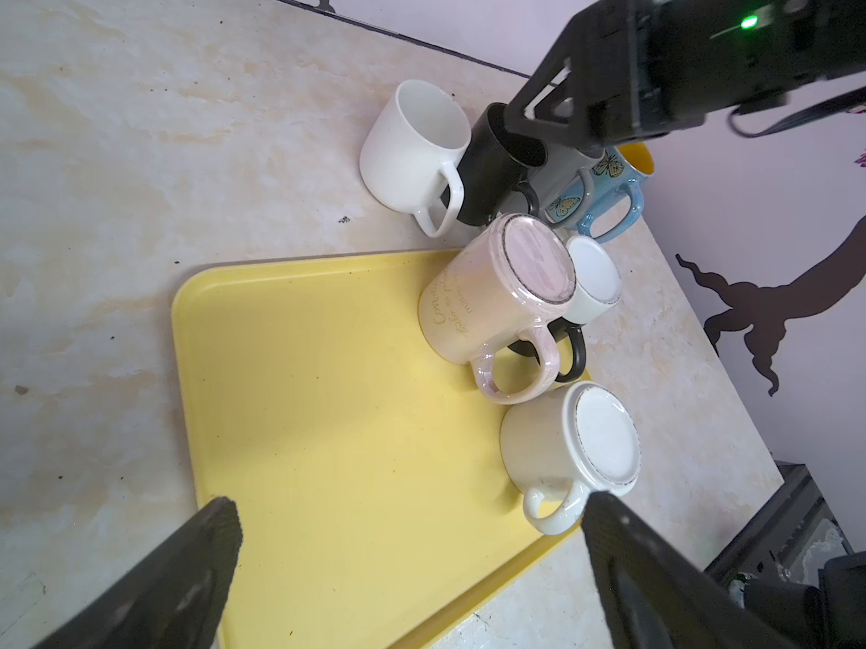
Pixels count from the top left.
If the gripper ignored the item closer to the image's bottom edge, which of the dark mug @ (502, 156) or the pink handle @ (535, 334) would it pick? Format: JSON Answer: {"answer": "the dark mug"}
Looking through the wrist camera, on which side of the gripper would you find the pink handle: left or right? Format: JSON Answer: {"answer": "right"}
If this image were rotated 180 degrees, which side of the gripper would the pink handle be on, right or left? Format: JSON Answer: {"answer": "left"}
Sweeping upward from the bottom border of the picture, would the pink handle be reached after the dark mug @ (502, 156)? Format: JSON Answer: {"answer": "no"}
